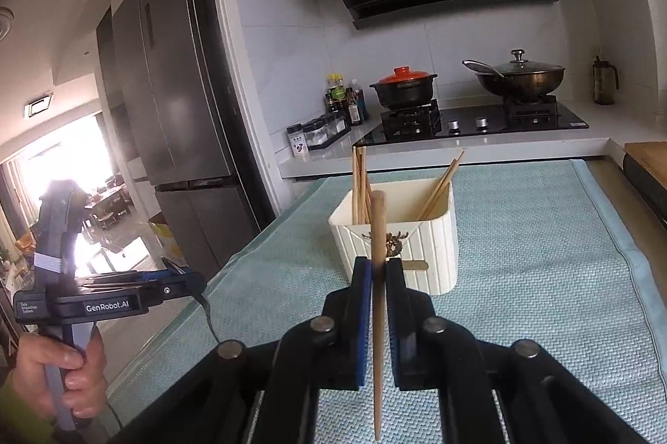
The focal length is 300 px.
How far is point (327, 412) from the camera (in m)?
0.252
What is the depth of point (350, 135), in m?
1.157
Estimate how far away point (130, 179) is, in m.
2.207
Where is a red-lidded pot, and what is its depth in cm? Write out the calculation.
Location: (406, 89)
Endpoints: (377, 93), (432, 82)
Span in the image = sqrt((432 - 377)**2 + (93 - 82)**2) = 56 px
Physical span ~ 20.0 cm
Distance = focal length * physical span / span in the image = 300 * 20.0 / 56 = 107.1 cm
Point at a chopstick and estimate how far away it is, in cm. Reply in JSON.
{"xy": [442, 185], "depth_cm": 43.1}
